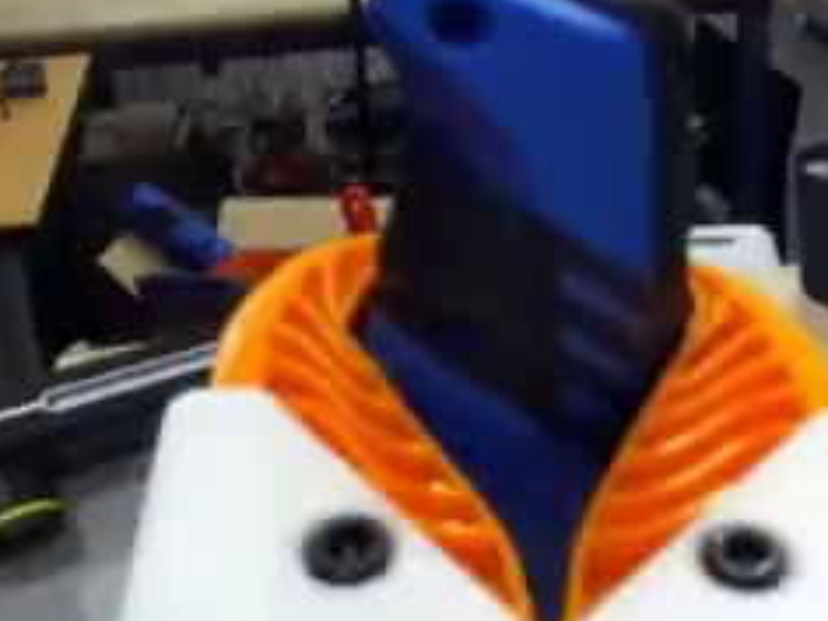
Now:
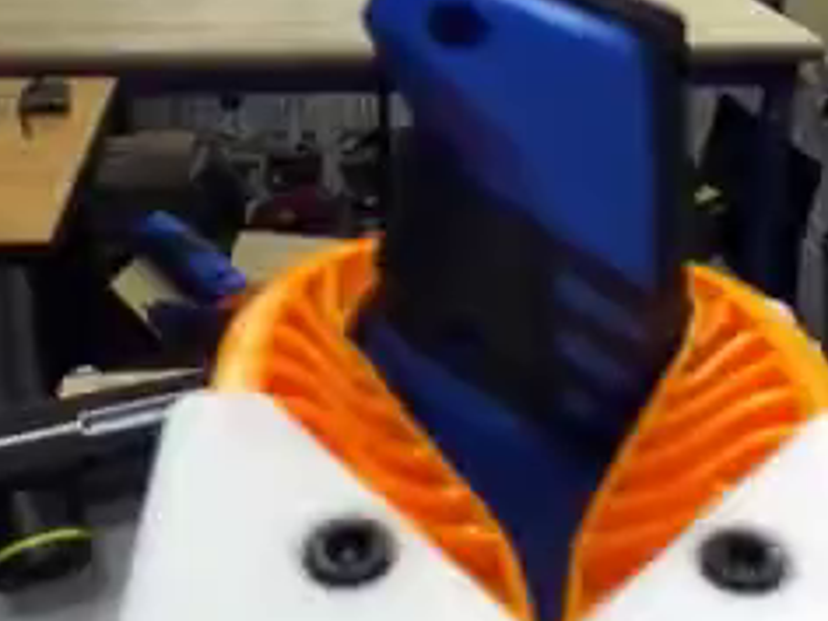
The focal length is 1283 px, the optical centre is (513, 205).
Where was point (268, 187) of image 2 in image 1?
[252, 151]
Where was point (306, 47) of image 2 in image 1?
[282, 8]
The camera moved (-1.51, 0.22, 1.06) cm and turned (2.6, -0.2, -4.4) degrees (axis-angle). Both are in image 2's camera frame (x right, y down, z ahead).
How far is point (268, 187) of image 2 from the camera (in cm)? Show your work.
Match in image 1: (252, 151)
Lens distortion: small
Without the rotation = (252, 151) rotated by (-2.6, 0.2, 4.4) degrees = (260, 190)
Parallax in x = 260 - 268 = -8 px, too small to triangulate
Depth ≈ 271.2 cm
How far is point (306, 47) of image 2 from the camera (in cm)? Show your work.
Match in image 1: (282, 8)
Lens distortion: small
Without the rotation = (282, 8) rotated by (-2.6, 0.2, 4.4) degrees = (301, 50)
Parallax in x = 301 - 306 = -5 px, too small to triangulate
Depth ≈ 262.4 cm
